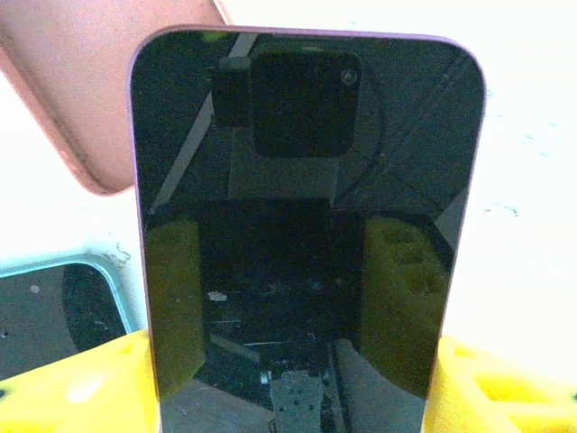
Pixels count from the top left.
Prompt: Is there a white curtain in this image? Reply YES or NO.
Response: NO

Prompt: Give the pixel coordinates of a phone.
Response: (306,225)

